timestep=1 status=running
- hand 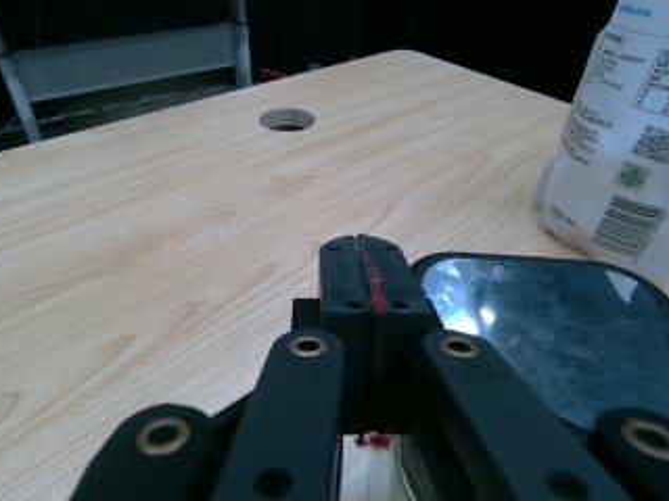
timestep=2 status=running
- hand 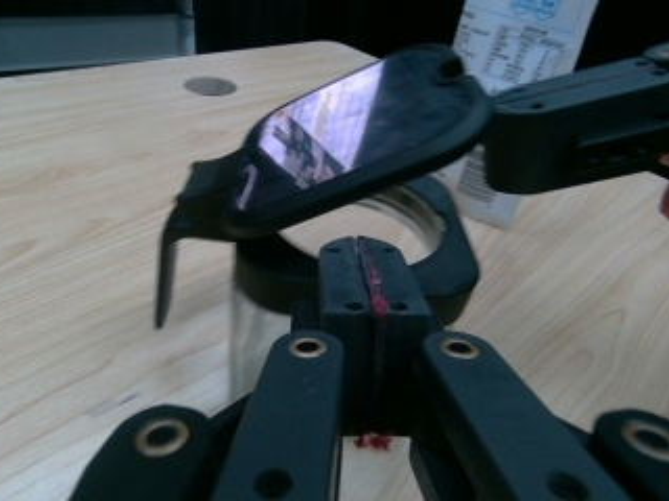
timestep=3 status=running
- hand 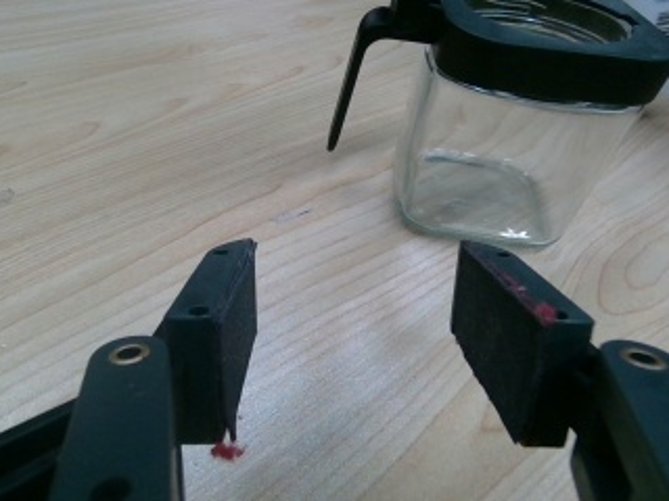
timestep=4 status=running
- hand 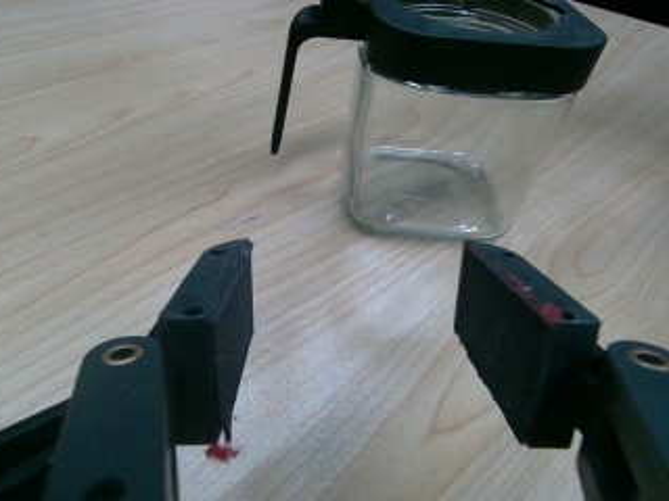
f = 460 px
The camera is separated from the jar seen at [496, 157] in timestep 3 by 0.165 m.
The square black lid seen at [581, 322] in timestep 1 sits 0.108 m from the camera.
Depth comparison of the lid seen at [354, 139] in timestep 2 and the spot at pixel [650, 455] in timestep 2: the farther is the lid seen at [354, 139] in timestep 2.
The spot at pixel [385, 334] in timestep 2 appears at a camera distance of 0.079 m.
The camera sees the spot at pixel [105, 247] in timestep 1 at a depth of 0.261 m.
